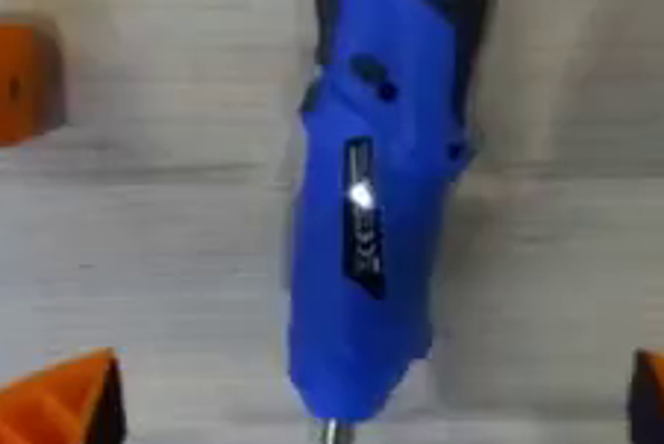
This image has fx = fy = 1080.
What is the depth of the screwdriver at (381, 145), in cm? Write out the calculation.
Real span ~ 5.2 cm
Endpoints: (304, 139), (468, 153)
Span in the image = sqrt((468 - 304)**2 + (153 - 139)**2) = 165 px
Depth = focal length * real span / span in the image = 1080 * 5.2 / 165 = 34.0 cm
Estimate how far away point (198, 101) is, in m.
0.373
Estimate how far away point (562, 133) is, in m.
0.368
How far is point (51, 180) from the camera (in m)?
0.384
